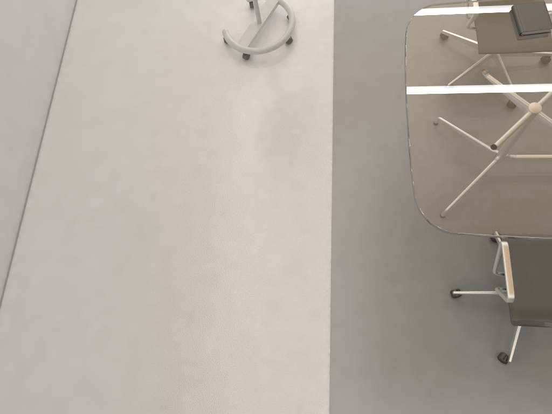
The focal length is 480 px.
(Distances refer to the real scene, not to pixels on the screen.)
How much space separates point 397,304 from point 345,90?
4.92ft

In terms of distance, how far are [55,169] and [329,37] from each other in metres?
2.18

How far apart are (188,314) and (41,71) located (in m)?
2.08

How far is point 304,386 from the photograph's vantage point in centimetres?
268

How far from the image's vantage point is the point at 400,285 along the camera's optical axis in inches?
111

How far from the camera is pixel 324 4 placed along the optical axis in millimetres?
3619

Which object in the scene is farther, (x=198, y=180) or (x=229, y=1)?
(x=229, y=1)

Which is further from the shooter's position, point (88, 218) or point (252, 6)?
point (252, 6)

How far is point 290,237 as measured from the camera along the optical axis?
9.84ft

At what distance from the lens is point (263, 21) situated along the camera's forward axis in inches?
137

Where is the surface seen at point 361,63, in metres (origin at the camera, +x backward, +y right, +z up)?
(-3.39, 0.61, 1.02)

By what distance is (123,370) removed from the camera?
111 inches

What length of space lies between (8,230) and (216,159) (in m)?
1.44

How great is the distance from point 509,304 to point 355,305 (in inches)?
32.8

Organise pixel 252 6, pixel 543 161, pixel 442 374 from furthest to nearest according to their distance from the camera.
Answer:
pixel 252 6 → pixel 442 374 → pixel 543 161

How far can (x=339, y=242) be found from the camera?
9.66ft

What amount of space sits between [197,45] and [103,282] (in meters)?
1.87

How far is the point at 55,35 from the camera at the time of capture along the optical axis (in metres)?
3.64

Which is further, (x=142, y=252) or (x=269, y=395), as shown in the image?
(x=142, y=252)

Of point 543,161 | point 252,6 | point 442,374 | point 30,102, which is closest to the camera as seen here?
point 543,161

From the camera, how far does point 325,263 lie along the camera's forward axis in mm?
2915

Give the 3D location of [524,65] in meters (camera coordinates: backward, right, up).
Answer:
(-2.42, 1.26, 0.72)

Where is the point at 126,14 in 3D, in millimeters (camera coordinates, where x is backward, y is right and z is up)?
(-3805, -1191, 1530)
